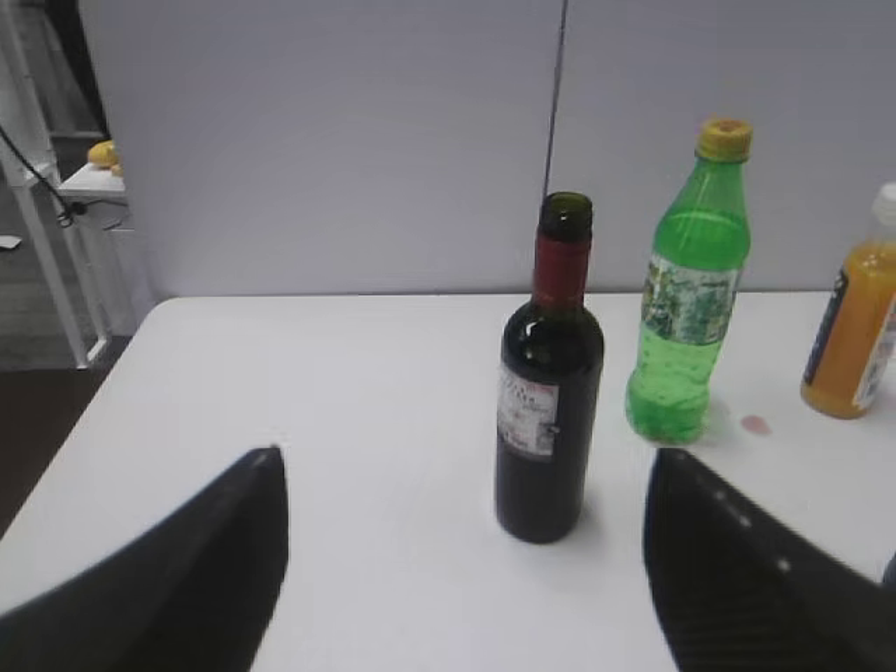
Prompt: Compute the depth of the green plastic bottle at pixel (x=686, y=289) in camera coordinates. No need to be exact. Tell me briefly.
Response: About 45 centimeters from the camera.

Prompt: Report the depth value at the orange juice bottle at pixel (x=854, y=329). No need to be exact. Tell me briefly.
Response: Its depth is about 53 centimeters.

Prompt: How long is the green plastic bottle at pixel (x=686, y=289) at its longest point? No need to be exact. Tell me briefly.
Response: Around 24 centimeters, longest side.

